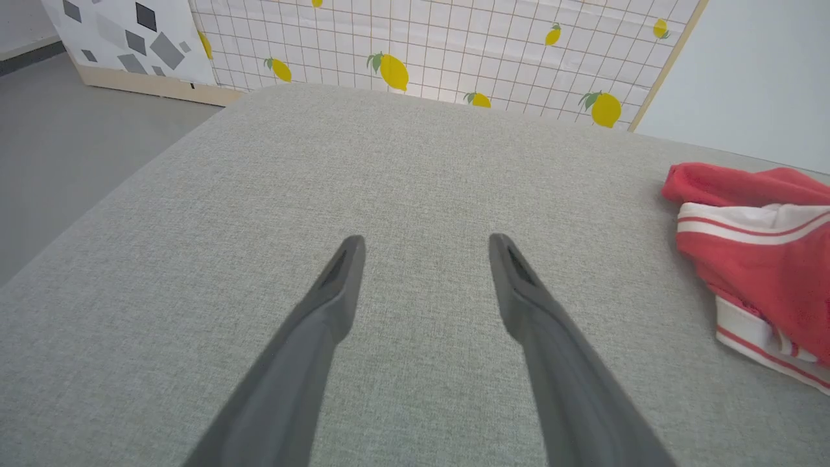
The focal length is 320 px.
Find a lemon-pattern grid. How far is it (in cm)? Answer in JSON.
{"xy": [554, 59], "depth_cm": 77.8}
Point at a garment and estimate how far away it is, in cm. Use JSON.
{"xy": [756, 248], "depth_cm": 18.5}
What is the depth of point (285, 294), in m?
0.18
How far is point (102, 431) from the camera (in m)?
0.13
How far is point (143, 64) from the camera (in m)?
0.96
